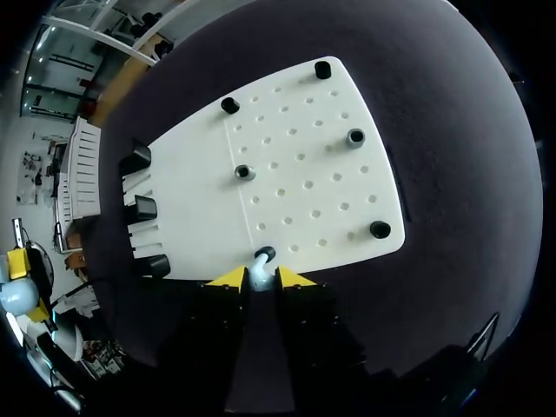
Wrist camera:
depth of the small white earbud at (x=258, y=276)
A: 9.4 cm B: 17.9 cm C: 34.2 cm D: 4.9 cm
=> A
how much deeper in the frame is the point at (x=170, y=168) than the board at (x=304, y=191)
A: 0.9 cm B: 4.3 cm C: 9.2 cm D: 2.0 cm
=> B
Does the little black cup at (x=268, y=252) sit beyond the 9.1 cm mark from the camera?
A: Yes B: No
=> A
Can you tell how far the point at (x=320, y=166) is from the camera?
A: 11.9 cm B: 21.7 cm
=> A
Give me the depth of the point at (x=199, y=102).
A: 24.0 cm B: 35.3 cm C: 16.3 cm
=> C
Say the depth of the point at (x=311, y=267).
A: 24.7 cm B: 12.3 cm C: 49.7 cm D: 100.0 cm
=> B
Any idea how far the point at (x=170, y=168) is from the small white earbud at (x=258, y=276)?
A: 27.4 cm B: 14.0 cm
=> B
